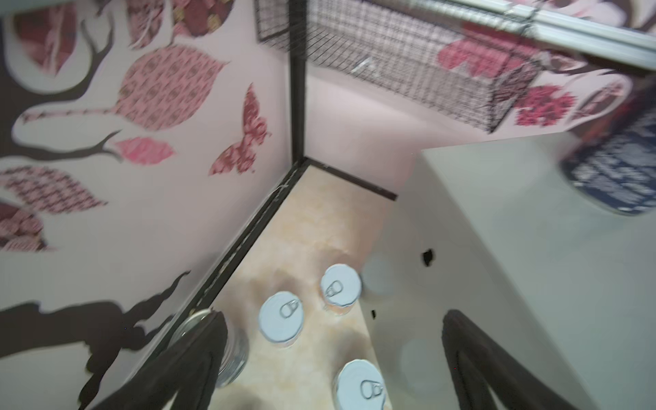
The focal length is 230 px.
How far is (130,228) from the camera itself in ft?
1.012

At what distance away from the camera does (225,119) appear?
39.7 cm

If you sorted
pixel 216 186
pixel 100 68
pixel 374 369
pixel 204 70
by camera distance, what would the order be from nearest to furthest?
pixel 100 68 → pixel 204 70 → pixel 374 369 → pixel 216 186

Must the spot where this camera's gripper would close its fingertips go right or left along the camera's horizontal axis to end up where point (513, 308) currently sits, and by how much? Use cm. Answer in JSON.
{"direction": "right", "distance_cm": 12.0}

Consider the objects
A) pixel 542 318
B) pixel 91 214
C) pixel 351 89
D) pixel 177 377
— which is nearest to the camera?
pixel 177 377

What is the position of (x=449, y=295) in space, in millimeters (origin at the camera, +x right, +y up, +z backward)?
(106, -84, -205)

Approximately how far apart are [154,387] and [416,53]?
520 millimetres

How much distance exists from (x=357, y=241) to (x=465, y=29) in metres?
0.429

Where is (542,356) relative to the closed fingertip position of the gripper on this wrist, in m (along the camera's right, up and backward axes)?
(0.126, -0.039, -0.042)

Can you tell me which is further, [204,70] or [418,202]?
[204,70]

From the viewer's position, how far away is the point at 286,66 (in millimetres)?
506

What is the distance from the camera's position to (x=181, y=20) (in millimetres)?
270

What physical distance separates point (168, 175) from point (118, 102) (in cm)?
11.2

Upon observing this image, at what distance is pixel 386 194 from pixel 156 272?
54.7 centimetres

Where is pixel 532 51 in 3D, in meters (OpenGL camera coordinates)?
(0.326, 0.218, -0.372)

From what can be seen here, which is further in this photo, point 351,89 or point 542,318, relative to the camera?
point 351,89

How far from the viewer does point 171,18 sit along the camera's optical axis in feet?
0.849

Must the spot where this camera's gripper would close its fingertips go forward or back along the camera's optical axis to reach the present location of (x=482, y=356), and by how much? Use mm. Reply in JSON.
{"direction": "back", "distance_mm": 21}

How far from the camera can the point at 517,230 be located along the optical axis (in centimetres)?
17.5

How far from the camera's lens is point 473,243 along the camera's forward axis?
173mm

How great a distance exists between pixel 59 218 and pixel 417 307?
388mm

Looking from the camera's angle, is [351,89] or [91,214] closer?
[91,214]

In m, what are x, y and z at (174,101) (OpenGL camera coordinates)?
(-0.206, 0.114, -0.300)

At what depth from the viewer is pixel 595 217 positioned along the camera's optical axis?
0.631 feet

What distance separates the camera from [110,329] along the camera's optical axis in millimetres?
337

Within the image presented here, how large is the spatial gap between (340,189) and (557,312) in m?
0.521

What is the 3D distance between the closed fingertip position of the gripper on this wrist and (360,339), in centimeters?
39.4
